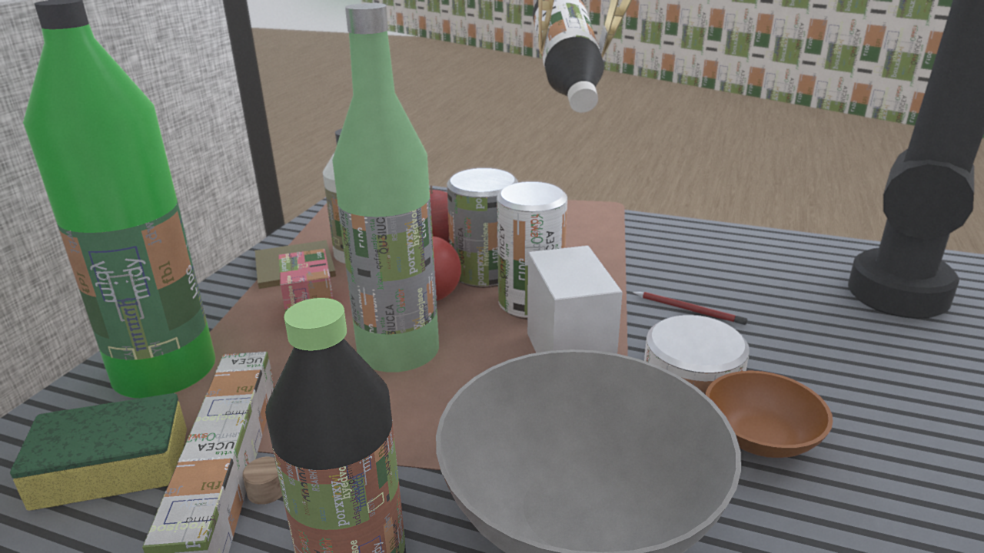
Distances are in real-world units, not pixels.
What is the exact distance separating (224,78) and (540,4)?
533 mm

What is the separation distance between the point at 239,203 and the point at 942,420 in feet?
3.165

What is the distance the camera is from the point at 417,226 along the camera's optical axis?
58.3 centimetres

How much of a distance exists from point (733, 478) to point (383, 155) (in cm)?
33.2

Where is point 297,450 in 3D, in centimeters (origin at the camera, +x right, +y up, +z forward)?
(-10.1, -9.0, 37.1)

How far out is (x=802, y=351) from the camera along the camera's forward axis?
655 millimetres

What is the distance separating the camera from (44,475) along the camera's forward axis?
0.489 metres

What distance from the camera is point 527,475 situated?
514mm

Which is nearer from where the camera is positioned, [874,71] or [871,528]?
[871,528]

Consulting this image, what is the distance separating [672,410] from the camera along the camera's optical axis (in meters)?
0.513

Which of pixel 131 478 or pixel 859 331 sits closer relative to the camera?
pixel 131 478

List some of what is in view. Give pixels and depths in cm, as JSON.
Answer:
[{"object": "pen", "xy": [693, 307], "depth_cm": 71.5}]

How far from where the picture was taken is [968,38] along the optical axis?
0.596 m

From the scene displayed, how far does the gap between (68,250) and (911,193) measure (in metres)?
0.719

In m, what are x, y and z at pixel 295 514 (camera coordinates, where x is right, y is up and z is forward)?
(-0.109, -0.133, 0.400)

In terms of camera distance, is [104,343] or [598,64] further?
[598,64]

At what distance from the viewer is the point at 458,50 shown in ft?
15.874

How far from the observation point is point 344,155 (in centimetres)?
55.4
